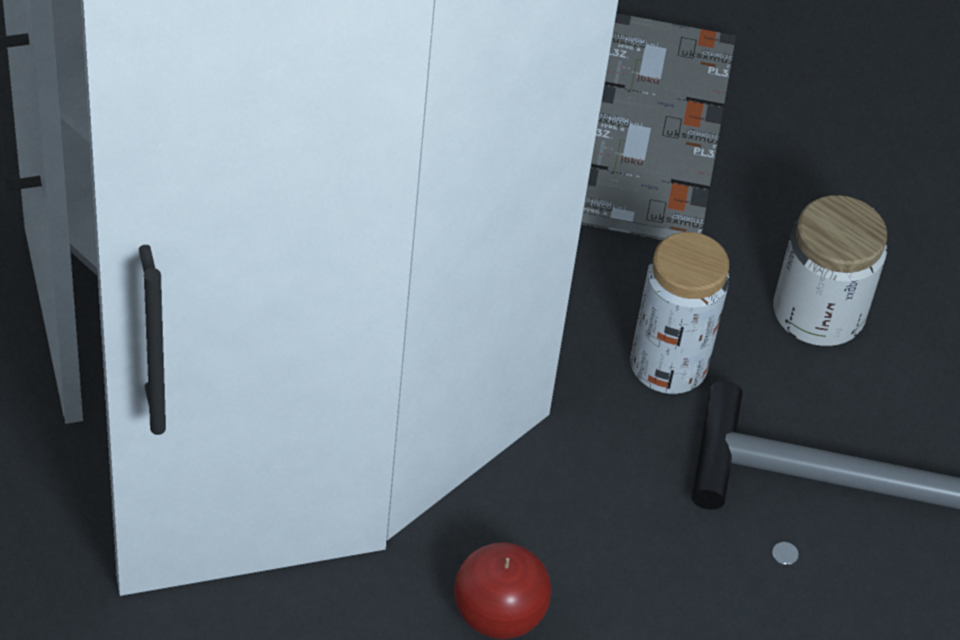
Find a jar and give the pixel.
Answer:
[680, 312]

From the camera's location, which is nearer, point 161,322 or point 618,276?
point 161,322

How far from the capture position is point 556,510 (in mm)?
2056

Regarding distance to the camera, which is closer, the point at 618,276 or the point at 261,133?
the point at 261,133

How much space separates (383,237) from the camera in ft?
5.617

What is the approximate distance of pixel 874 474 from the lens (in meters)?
2.072

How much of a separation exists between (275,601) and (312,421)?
195 millimetres

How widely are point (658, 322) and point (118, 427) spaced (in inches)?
18.81

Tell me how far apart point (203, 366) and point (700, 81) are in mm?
723

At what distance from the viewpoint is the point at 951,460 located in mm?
2116

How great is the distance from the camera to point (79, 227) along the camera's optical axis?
7.160 feet

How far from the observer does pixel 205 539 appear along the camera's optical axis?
1943 mm

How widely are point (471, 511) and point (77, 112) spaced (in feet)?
1.444

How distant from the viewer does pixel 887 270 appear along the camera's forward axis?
223.5 cm

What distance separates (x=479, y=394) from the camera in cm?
198.2

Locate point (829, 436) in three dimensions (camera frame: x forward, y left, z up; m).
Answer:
(2.121, -0.285, -0.095)

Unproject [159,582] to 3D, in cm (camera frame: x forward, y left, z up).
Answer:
(197.4, 24.3, -19.9)

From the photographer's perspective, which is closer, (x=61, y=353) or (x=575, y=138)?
(x=575, y=138)

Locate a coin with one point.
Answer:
[785, 553]
